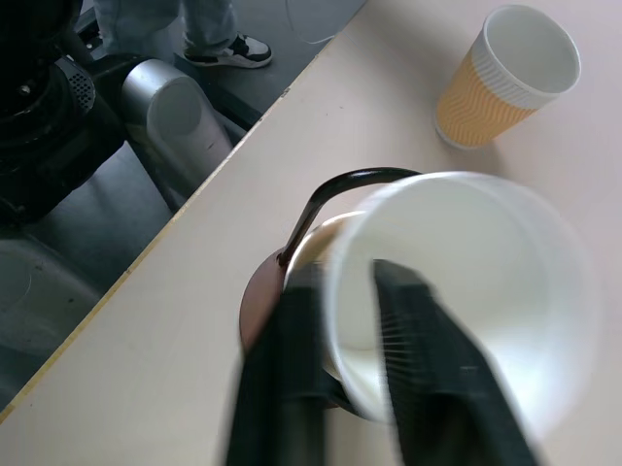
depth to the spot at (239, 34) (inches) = 45.8
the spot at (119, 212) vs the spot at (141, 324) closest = spot at (141, 324)
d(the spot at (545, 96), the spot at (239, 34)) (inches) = 44.2
